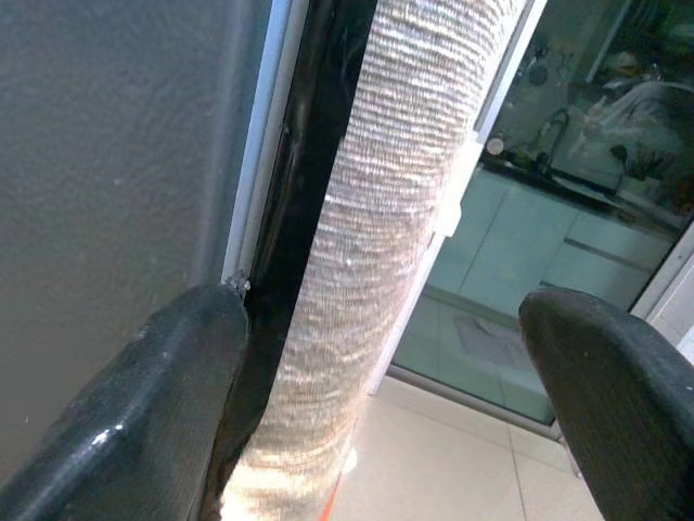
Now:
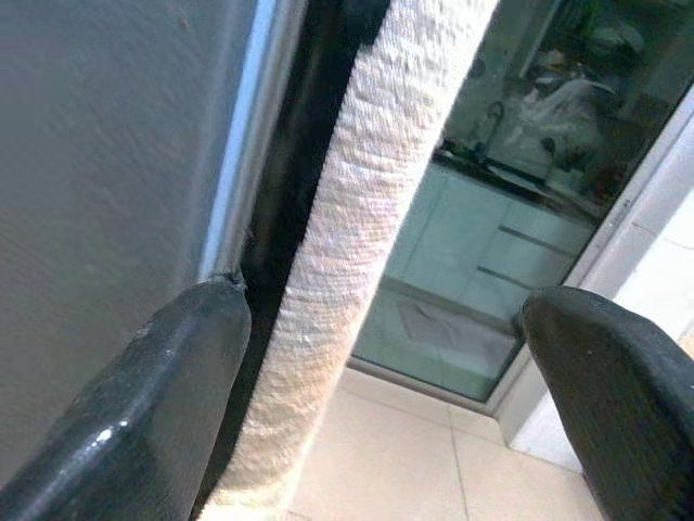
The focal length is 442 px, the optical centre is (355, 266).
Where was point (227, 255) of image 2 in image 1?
moved
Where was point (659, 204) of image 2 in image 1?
out of view
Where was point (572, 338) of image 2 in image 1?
on the gripper
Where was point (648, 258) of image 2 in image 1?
out of view
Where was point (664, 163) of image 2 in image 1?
out of view
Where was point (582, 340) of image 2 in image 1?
on the gripper
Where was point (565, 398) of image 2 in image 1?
on the gripper
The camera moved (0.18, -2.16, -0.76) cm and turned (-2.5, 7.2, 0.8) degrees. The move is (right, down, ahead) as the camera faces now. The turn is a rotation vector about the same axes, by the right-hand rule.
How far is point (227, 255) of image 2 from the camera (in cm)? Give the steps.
In image 1: it moved, so can't triangulate
Depth by eye ≈ 9.3 cm
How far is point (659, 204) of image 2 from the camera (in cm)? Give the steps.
In image 1: out of view, so can't triangulate
Depth by eye ≈ 102.7 cm
